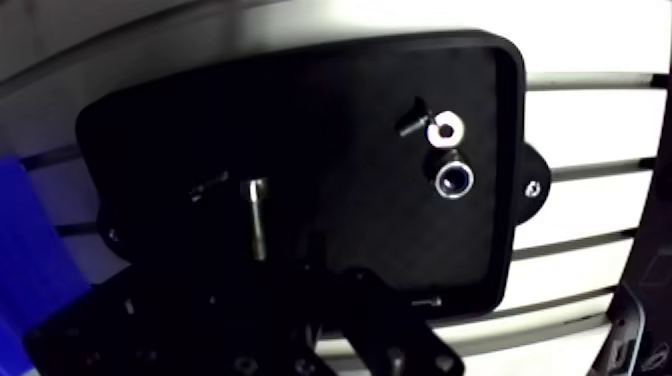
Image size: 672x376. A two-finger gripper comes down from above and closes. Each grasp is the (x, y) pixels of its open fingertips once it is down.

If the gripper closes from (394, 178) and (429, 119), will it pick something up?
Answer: No

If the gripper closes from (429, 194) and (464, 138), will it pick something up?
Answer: Yes

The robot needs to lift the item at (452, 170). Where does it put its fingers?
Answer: [[415, 161], [482, 173]]

